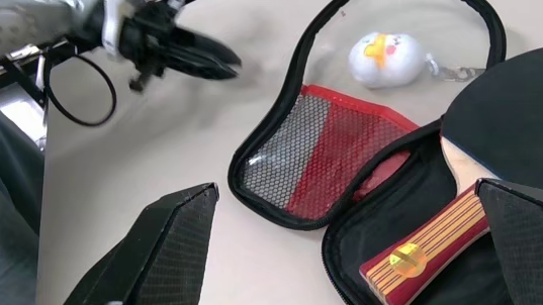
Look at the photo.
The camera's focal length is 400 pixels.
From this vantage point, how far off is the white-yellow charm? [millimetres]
330 mm.
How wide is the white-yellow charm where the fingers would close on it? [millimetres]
45 mm.
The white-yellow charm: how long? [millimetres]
67 mm.
